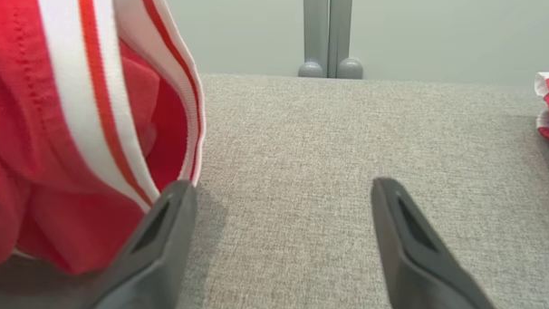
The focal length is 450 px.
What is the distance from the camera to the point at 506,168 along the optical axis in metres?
0.255

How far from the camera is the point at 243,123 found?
12.32 inches

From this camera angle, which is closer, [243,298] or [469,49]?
[243,298]

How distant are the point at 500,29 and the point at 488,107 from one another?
362mm

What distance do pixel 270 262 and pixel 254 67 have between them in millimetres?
543

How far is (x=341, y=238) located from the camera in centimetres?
21.4

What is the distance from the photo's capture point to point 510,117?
0.307m

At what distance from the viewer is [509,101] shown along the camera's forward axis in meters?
0.327

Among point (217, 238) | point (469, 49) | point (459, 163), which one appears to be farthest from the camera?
point (469, 49)

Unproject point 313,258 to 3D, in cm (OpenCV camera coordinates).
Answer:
(1.8, 4.8, 20.6)

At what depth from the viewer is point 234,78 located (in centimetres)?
38.3

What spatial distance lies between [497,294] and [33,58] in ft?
0.621

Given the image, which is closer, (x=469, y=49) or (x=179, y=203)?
(x=179, y=203)

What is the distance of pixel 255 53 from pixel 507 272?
22.16 inches

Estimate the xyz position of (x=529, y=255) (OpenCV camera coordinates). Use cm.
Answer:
(11.5, 4.6, 20.1)

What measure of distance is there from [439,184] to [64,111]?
200mm

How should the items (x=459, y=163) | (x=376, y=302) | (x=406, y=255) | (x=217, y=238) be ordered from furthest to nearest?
(x=459, y=163) > (x=217, y=238) > (x=376, y=302) > (x=406, y=255)

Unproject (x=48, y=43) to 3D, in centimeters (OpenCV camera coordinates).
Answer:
(-5.2, -2.6, 10.2)

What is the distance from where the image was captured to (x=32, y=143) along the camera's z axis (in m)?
0.109

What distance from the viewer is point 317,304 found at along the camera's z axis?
0.608 ft

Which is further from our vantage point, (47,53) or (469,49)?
(469,49)

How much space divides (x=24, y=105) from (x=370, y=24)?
60.9 centimetres

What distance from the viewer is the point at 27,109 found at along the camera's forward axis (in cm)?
10.3
